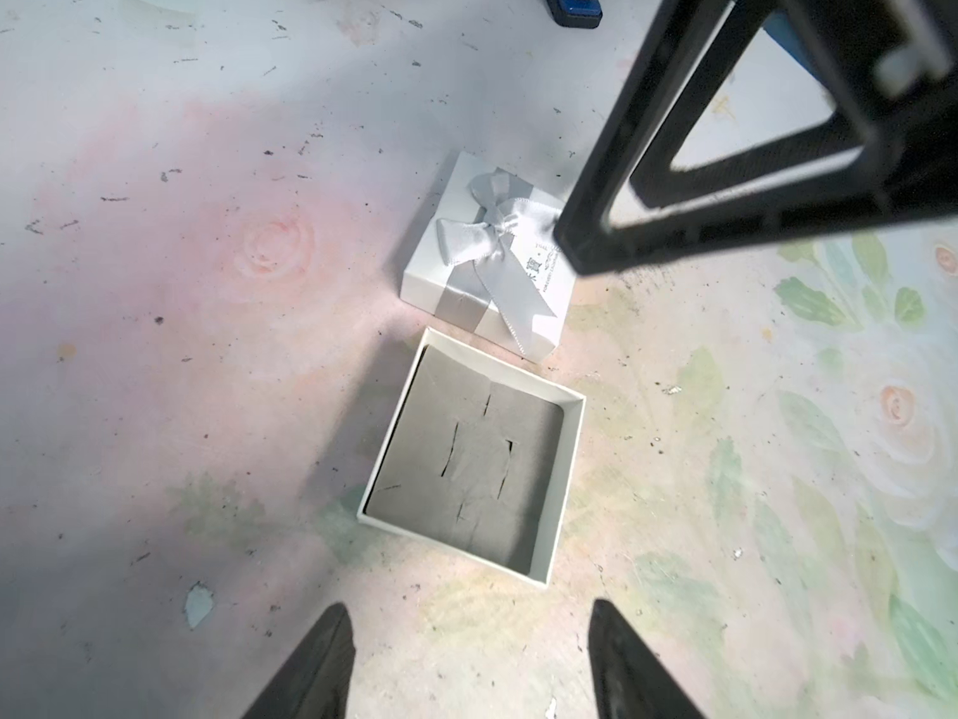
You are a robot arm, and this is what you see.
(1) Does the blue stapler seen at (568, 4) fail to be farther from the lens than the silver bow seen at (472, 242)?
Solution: no
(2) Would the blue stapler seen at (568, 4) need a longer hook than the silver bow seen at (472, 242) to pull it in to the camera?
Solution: yes
